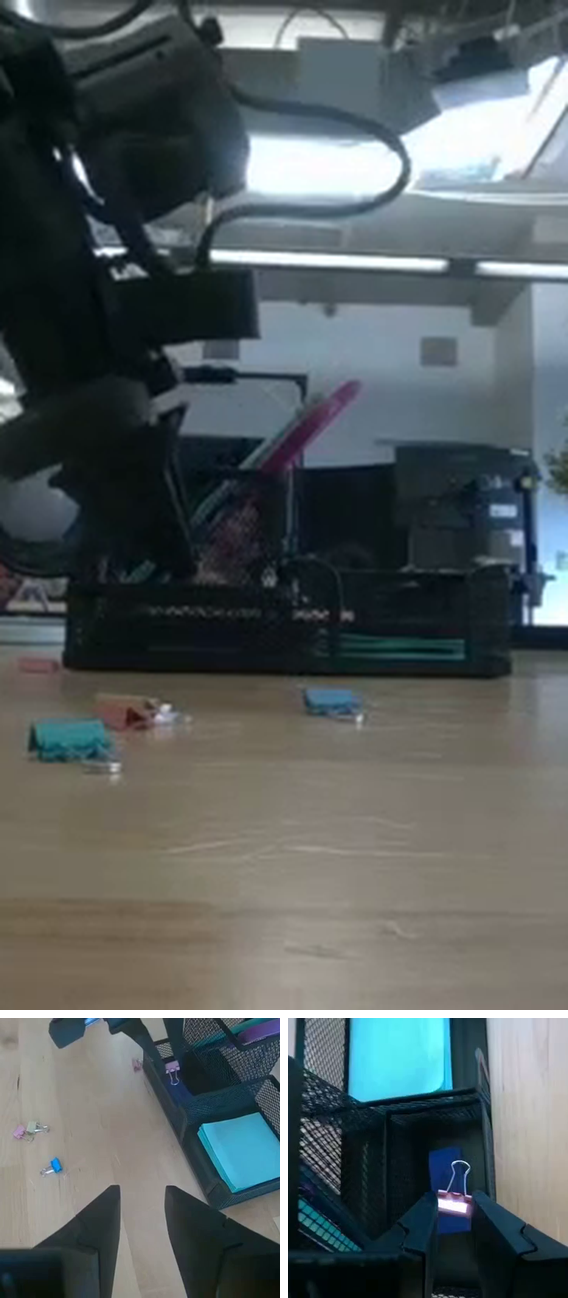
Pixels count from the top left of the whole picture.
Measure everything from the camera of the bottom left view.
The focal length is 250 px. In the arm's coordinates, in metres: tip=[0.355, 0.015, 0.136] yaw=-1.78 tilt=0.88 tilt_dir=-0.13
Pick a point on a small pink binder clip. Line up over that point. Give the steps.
Small pink binder clip: pixel (172, 1067)
Spot straight below the gripper: (148, 1252)
Offset right in the picture ≈ 0.038 m
Offset up in the picture ≈ 0.202 m
Picture right, in the arm's axes = (cos(yaw), sin(yaw)) = (cos(-1.78), sin(-1.78)) = (-0.208, -0.978)
Picture up, in the arm's axes = (-sin(yaw), cos(yaw)) = (0.978, -0.208)
Move = offset right × picture right + offset up × picture up = 0.038 × (-0.208, -0.978) + 0.202 × (0.978, -0.208) = (0.190, -0.079) m
New position = tip + move = (0.355, 0.015) + (0.190, -0.079) = (0.545, -0.064) m
Length of the move = √(0.190² + (-0.079)²) = 0.206 m
Lined up before moving (within 0.02 m)? 0.206 ≥ 0.02, so no
